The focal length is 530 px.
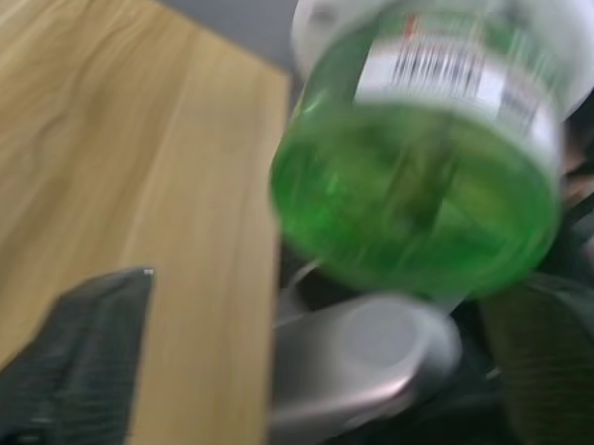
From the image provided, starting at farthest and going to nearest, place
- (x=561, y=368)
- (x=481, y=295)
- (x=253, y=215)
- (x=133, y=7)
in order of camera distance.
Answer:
(x=133, y=7) > (x=253, y=215) > (x=481, y=295) > (x=561, y=368)

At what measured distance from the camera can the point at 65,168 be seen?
1.010 feet

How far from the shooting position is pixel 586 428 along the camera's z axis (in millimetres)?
69

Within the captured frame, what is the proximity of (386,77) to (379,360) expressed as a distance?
337 mm

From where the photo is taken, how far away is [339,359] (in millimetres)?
402

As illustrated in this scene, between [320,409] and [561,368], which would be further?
[320,409]

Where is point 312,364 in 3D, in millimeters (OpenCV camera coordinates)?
(12, 112, 411)

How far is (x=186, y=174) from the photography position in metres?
0.367

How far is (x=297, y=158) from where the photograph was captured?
87mm

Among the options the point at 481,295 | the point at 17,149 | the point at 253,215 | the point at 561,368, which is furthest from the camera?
the point at 253,215

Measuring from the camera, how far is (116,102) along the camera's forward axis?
0.376 m

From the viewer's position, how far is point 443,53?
0.082 metres

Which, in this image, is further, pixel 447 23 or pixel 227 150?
pixel 227 150

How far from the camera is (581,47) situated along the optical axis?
0.326ft

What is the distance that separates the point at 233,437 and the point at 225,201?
17.0 centimetres

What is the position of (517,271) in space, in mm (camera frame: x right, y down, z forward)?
(37, 8, 90)

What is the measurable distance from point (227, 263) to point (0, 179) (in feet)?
0.454

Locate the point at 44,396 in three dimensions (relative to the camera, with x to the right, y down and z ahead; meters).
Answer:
(-0.029, 0.020, 0.058)

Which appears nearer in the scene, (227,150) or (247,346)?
(247,346)

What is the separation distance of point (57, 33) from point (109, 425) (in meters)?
0.398

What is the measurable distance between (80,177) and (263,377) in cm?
16.1

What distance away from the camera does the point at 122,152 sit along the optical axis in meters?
0.345
